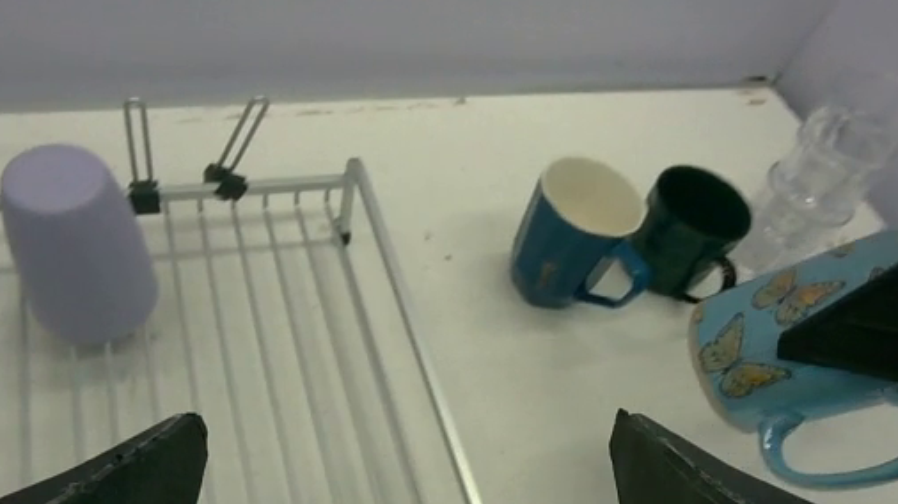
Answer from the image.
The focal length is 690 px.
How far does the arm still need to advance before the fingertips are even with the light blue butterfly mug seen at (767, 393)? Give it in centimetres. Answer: 13.6 cm
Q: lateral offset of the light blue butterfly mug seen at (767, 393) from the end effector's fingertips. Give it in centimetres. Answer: Right by 17.7 cm
